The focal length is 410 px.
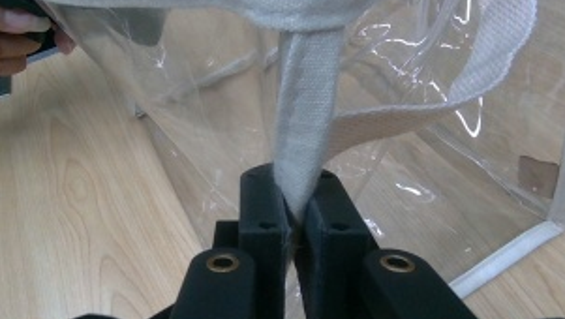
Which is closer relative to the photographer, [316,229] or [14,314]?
[316,229]

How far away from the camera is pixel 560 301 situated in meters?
0.235

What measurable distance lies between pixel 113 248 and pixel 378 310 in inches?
9.23

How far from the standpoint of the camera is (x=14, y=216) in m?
0.279

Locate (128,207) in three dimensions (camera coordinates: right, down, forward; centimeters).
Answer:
(-11.0, 3.4, 28.2)

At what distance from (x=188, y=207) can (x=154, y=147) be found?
0.067m

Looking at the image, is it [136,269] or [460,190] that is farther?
[460,190]

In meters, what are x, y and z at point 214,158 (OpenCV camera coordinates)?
(-0.052, -0.001, 0.308)

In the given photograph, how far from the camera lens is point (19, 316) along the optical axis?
9.13 inches

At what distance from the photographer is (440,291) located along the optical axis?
0.068 metres

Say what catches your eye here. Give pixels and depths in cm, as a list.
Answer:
- folded white strap [308, 107]: 8.5 cm

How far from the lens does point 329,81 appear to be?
3.22 inches

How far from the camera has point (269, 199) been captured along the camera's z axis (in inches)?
3.54

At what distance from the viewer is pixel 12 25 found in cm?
21.9

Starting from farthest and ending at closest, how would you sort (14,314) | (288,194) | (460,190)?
(460,190) → (14,314) → (288,194)

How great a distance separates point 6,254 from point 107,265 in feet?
0.248

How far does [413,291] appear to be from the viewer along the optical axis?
0.067 metres

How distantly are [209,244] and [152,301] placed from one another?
0.049 meters
